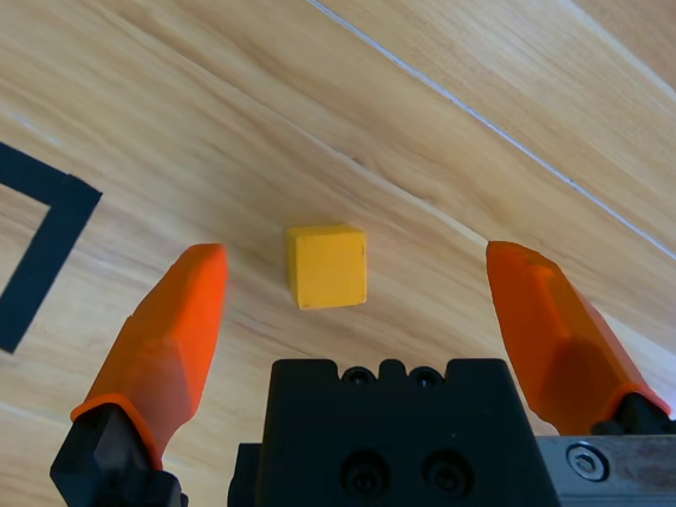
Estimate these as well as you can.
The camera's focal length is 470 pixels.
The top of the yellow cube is 3.9 centimeters above the tabletop.
